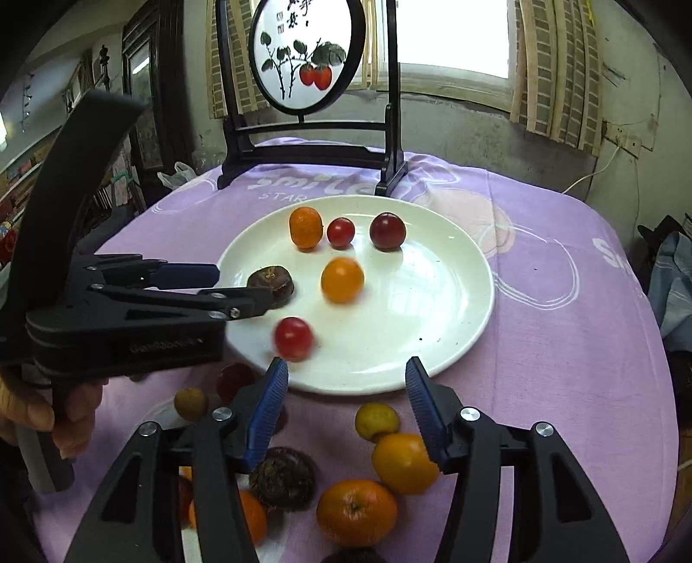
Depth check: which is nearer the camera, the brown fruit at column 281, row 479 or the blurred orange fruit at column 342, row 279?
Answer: the brown fruit
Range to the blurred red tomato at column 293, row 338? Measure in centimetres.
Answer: around 18.0 cm
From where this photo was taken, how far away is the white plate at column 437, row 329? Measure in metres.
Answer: around 0.204 m
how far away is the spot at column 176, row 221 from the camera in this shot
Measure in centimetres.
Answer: around 37.6 cm
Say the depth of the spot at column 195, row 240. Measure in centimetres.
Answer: around 33.1 cm
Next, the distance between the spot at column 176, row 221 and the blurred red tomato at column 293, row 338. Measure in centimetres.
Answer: around 35.7 cm
